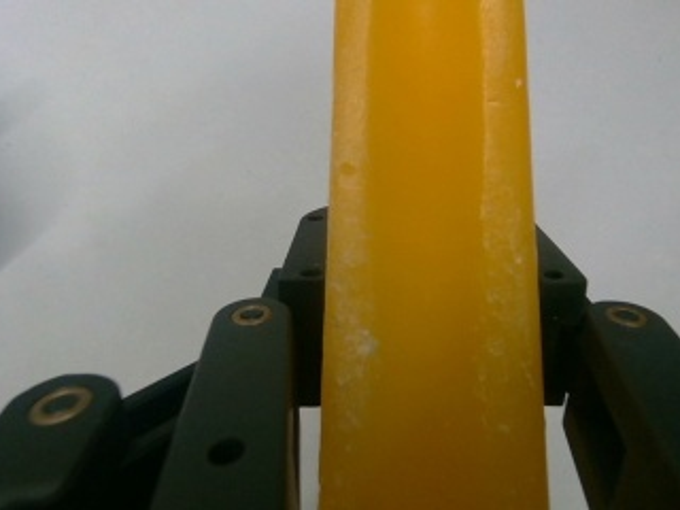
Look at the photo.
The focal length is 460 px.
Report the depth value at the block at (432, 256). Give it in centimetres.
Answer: 7.2 centimetres
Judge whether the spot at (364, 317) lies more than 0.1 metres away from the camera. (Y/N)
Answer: N
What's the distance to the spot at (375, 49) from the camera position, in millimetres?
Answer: 80 millimetres
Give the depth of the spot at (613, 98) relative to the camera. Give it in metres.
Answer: 0.212 metres
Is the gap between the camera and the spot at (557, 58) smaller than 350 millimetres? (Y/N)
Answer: Y
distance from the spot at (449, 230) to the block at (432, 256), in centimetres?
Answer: 0.5 centimetres
